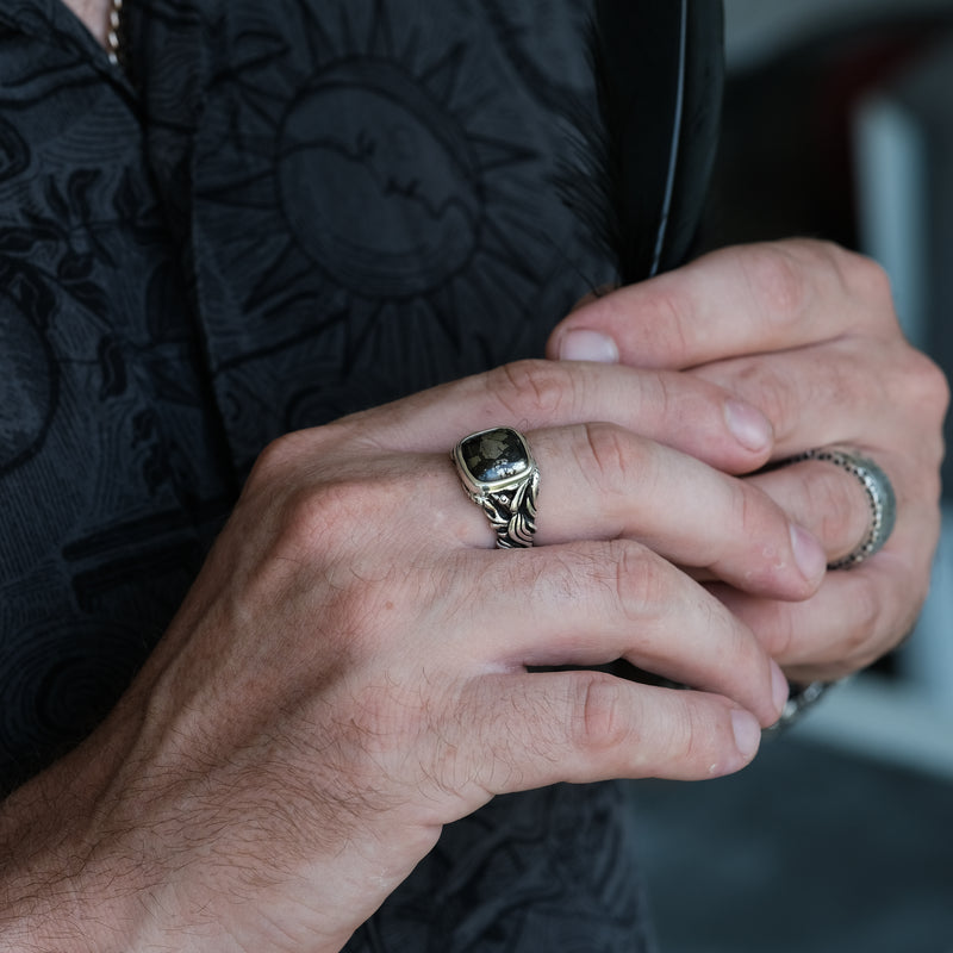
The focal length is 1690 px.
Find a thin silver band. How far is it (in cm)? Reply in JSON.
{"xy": [874, 497], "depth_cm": 35.1}
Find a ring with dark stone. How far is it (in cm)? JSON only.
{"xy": [500, 483], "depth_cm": 29.0}
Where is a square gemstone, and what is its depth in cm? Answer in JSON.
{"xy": [494, 455], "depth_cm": 29.2}
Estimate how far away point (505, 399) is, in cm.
31.2
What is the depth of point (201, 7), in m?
0.360
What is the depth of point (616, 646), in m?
0.298
